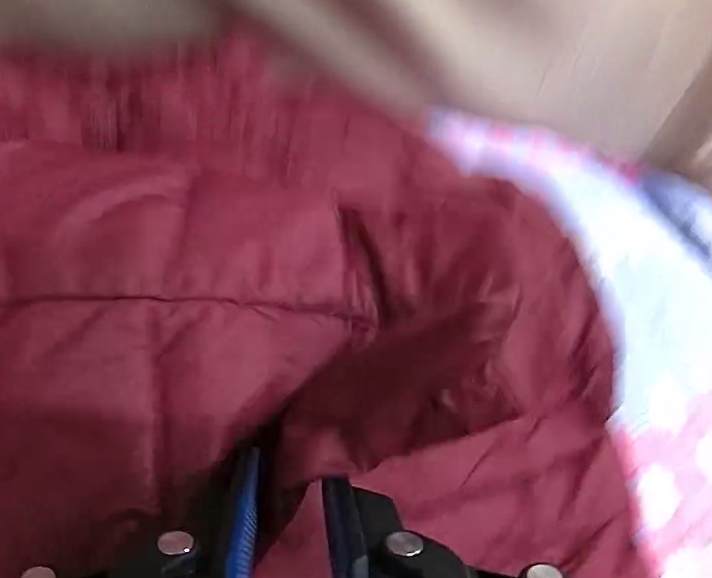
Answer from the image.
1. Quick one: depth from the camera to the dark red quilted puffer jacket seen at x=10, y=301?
4.9 in
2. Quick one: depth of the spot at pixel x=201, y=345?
5.2 in
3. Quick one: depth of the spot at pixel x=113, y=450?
4.3 in
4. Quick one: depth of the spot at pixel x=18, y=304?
4.9 in
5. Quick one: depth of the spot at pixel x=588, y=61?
11.6 in
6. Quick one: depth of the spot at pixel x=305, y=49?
9.5 in
